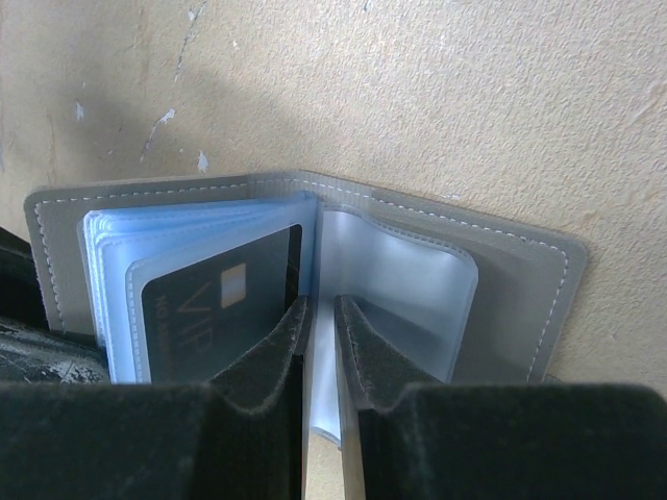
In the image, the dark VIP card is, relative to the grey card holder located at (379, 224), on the left.
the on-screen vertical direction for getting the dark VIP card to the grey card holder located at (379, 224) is up
